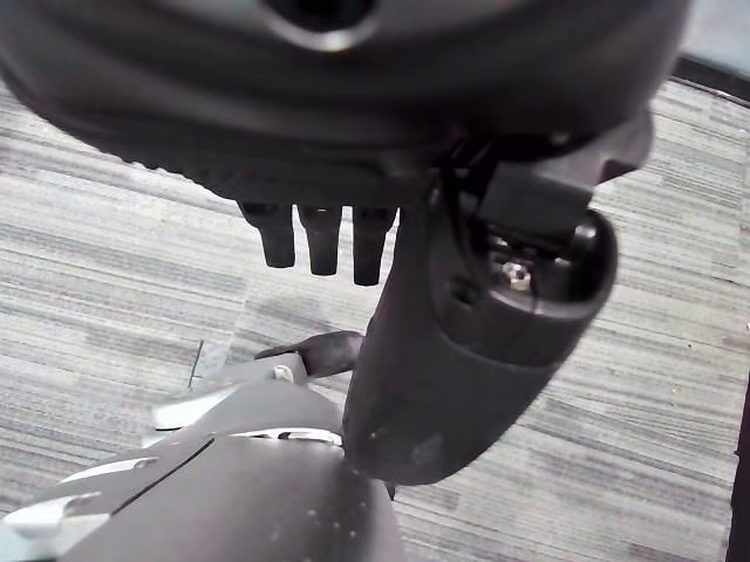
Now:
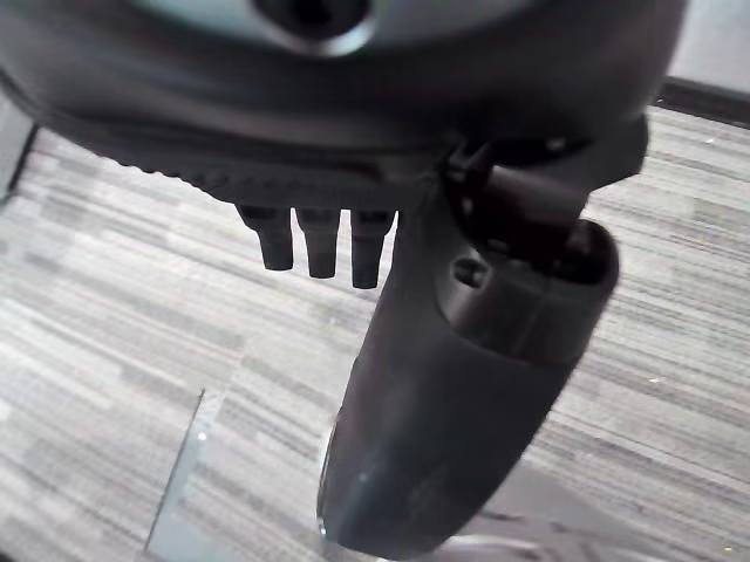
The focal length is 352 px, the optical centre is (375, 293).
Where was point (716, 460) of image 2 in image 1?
out of view
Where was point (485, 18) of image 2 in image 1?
on the gripper
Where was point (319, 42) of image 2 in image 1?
on the gripper
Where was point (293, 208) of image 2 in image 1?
on the gripper
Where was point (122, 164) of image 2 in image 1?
on the gripper
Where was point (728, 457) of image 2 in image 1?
out of view
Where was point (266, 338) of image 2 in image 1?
moved
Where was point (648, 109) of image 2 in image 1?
on the gripper
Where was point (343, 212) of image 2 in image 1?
on the gripper
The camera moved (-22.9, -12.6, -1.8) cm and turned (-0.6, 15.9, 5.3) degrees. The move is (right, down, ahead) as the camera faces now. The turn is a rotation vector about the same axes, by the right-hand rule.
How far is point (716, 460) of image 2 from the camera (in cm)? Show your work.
In image 1: out of view, so can't triangulate
Depth ≈ 71.1 cm
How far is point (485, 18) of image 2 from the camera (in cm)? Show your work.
In image 1: it moves with the camera, so can't triangulate
Depth ≈ 3.8 cm
